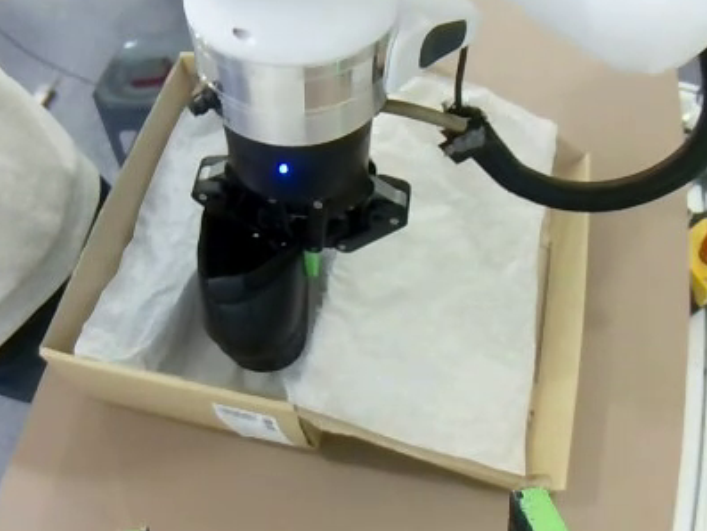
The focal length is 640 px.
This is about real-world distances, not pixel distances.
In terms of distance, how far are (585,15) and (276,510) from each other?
45.2 centimetres

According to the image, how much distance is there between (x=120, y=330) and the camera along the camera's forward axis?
499 mm

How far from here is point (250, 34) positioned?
0.732ft

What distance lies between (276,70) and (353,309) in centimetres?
27.1

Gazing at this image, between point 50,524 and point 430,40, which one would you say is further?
point 50,524

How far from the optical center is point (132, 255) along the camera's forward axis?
0.553m

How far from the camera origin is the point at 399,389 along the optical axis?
18.70 inches

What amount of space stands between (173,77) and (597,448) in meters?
0.529

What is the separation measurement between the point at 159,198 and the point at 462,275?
0.280m

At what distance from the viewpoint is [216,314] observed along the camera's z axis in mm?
398

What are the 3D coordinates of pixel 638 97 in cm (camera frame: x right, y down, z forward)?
(33.9, -20.7, 70.5)

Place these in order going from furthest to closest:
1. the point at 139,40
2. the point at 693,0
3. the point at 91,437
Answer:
the point at 139,40 → the point at 91,437 → the point at 693,0

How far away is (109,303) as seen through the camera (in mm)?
527

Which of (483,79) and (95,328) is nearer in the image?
(95,328)

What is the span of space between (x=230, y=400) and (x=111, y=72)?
1.288 metres

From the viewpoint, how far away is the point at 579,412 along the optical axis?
21.30 inches

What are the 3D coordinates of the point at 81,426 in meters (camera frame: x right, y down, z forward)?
(-0.258, 0.148, 0.556)

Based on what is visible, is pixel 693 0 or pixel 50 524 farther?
pixel 50 524

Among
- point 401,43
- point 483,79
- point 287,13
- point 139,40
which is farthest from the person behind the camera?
point 139,40

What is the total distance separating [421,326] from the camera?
504 mm

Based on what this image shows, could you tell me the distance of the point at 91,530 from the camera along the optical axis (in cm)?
50.9

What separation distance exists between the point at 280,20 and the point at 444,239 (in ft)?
1.131

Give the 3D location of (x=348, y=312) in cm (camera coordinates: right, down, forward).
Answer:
(-0.4, 3.5, 48.1)
